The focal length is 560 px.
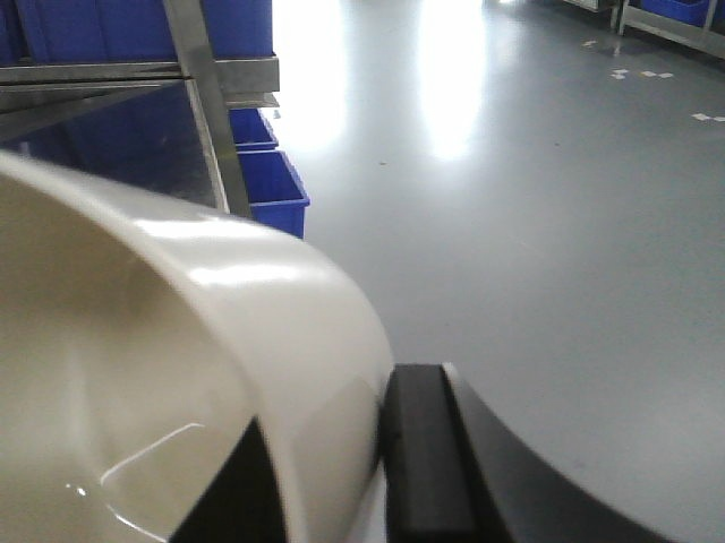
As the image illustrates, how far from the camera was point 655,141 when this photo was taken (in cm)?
228.0

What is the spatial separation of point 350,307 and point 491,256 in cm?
171.2

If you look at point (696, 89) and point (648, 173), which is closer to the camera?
point (648, 173)

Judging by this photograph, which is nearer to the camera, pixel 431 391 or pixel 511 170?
pixel 431 391

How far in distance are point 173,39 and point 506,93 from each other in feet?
7.43

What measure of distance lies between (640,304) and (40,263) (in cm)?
163.3

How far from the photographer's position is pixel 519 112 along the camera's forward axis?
2.65 meters

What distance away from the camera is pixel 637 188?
6.602ft

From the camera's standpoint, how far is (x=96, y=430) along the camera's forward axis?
16.5 cm

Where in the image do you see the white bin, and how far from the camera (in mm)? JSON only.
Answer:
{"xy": [170, 375], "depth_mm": 164}

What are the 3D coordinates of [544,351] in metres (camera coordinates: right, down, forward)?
(0.473, 0.251, 1.428)

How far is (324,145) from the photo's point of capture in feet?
8.44

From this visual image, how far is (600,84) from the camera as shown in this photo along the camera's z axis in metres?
2.83

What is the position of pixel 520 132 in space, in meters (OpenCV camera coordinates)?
(0.716, -0.529, 2.479)

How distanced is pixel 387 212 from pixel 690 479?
1.24 m

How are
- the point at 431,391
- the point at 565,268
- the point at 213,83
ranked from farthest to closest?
1. the point at 565,268
2. the point at 213,83
3. the point at 431,391

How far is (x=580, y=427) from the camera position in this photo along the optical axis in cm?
123.7

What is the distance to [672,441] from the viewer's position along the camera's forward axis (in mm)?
1189
